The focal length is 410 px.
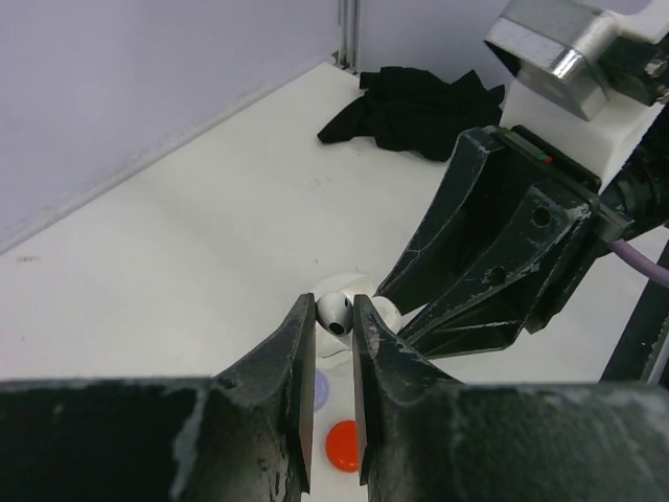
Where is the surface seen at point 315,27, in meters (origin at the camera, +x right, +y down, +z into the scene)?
(-0.051, -0.440, 0.801)

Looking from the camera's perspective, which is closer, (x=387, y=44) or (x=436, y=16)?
(x=436, y=16)

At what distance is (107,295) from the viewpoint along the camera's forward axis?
524mm

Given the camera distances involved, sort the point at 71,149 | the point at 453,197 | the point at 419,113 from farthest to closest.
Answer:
the point at 419,113
the point at 71,149
the point at 453,197

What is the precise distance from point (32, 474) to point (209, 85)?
2.446 feet

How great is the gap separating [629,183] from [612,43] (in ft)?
0.319

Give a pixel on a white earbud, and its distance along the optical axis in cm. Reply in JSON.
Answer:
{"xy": [335, 309], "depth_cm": 13.8}

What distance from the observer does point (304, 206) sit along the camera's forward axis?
0.621 m

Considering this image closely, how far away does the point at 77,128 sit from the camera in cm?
55.6

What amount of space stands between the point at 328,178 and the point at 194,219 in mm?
215

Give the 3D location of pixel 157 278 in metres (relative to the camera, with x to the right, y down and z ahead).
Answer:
(-0.244, 0.038, 0.541)

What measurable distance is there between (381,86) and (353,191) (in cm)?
20.7

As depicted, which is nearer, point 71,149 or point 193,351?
point 193,351

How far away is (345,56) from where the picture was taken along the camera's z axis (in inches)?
34.93

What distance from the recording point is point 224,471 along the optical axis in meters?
0.039

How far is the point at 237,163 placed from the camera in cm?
67.4

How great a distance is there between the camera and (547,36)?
13.7 cm

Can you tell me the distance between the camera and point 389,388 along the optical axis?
6.9cm
